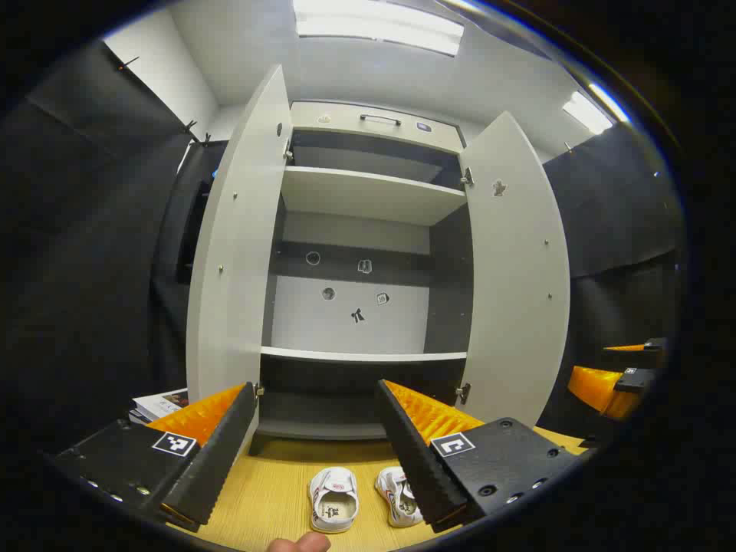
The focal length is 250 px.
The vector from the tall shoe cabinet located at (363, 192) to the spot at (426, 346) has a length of 21 in.
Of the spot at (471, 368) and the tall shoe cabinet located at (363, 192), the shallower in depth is the spot at (471, 368).
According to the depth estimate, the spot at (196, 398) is 6 in from the camera.
